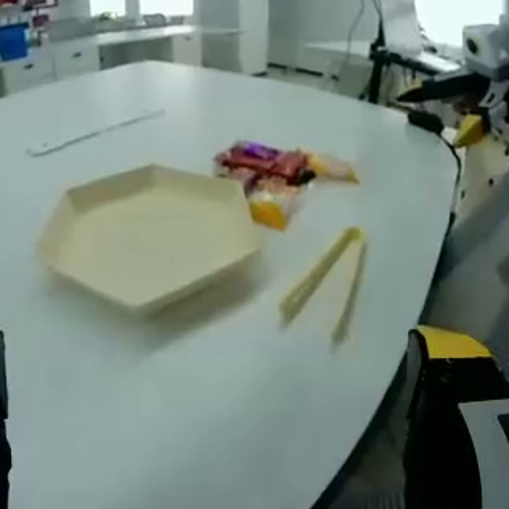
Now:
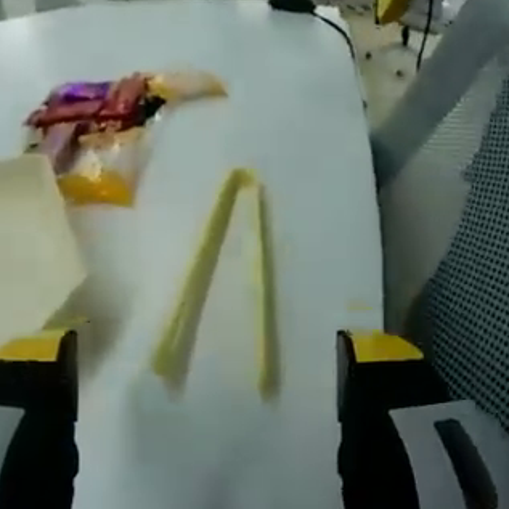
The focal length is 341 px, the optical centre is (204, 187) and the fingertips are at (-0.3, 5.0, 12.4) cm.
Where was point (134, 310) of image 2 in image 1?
[269, 281]
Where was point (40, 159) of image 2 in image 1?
[235, 184]
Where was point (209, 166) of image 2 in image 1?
[336, 223]
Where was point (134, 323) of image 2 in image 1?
[270, 287]
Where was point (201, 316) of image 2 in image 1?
[310, 298]
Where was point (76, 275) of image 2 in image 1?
[250, 247]
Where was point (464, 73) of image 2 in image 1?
out of view
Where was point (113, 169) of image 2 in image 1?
[277, 206]
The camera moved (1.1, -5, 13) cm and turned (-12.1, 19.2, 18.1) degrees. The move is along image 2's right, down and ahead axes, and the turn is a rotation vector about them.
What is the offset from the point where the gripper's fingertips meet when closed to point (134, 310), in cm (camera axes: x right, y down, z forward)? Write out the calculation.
In image 1: (269, 281)
Lens distortion: small
Without the rotation = (269, 281) rotated by (12.1, -19.2, -18.1) degrees = (169, 200)
Disparity in y = 200 - 310 = -110 px
Pixels from centre = 200 - 187 = 13 px
Depth = (focal length × move down - pixels from centre × move ahead) / disparity = (341 × (-5) - 13 × 13) / (-110) = (-1705 - 169) / (-110) = -1874 / (-110) = 17.0 cm
Right of the camera ≈ -3.7 cm
Down from the camera ≈ 6.5 cm
From the fingertips = (right, down, depth) - fingertips = (-3.7, 6.5, 17.0) - (-0.3, 5.0, 12.4) = (-3.4, 1.5, 4.6) cm
If I closed now, would that point be between the fingertips? no
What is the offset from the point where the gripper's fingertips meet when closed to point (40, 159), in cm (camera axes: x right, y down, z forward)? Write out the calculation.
In image 1: (235, 184)
Lens distortion: too large to triangulate
Estimated depth ≈ 21.6 cm
Right of the camera ≈ -11.3 cm
Down from the camera ≈ -1.9 cm
From the fingertips = (right, down, depth) - fingertips = (-11.3, -1.9, 21.6) - (-0.3, 5.0, 12.4) = (-11.0, -6.9, 9.2) cm
If I closed now, would that point be between the fingertips? no
